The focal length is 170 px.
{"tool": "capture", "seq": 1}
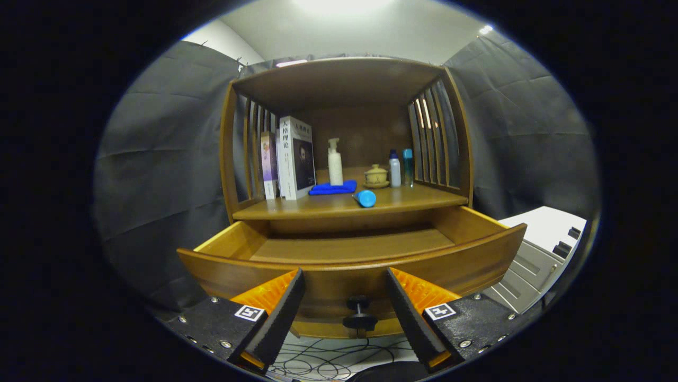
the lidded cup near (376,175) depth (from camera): 0.532m.
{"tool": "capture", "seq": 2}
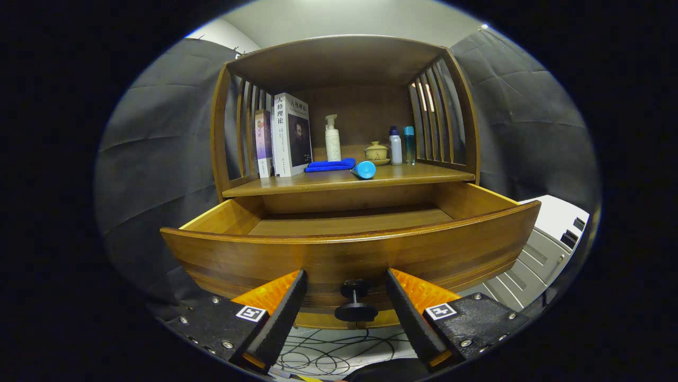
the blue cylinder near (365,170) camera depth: 0.291m.
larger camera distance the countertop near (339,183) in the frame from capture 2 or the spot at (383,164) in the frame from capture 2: The spot at (383,164) in the frame from capture 2.
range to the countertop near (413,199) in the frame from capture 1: 0.366m.
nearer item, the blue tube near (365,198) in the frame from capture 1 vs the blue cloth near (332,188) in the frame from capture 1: The blue tube.
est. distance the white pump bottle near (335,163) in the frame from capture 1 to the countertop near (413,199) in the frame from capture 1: 0.292m.
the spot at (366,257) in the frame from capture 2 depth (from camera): 0.137m.
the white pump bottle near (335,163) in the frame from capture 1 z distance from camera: 0.551m.
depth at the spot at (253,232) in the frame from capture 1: 0.387m.
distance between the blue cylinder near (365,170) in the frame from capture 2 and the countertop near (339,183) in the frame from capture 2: 0.051m.
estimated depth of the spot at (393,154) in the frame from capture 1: 0.528m.
